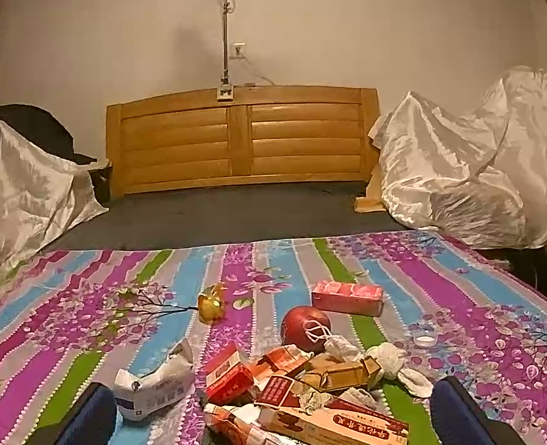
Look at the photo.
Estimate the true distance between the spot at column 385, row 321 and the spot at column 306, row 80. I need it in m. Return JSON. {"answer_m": 1.67}
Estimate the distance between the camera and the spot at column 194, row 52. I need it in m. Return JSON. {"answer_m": 1.96}
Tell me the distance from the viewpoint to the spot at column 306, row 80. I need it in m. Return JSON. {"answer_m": 2.01}
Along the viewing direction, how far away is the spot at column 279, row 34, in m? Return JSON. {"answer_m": 1.95}
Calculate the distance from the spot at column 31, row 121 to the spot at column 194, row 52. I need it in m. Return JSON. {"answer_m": 1.01}
